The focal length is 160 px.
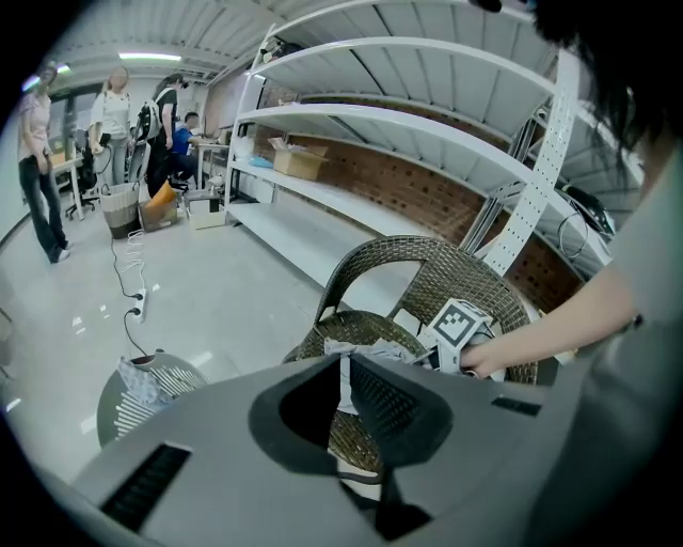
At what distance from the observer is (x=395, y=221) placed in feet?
2.700

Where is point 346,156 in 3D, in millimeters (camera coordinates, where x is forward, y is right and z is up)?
(1212, 39, 1049)

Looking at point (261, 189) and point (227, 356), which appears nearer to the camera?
point (227, 356)

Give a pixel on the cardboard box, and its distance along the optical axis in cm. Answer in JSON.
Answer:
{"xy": [299, 159], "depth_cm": 88.1}

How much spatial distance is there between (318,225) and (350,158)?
0.703 m

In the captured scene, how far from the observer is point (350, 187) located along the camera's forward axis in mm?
1301

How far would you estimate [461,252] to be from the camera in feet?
1.384

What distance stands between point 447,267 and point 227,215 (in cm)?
184.6

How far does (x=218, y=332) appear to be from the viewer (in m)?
0.618

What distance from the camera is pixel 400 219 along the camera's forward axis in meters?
0.947

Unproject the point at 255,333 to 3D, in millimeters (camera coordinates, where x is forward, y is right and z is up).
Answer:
(693, -413, -275)

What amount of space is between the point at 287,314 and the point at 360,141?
1.330 metres

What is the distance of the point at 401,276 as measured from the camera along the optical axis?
4.225 feet

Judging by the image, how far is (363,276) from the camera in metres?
1.086

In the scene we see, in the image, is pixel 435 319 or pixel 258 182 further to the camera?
pixel 258 182

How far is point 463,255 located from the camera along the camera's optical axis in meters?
0.420

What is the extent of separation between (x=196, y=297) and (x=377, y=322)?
92.7 cm

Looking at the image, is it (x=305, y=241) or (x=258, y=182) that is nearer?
(x=305, y=241)
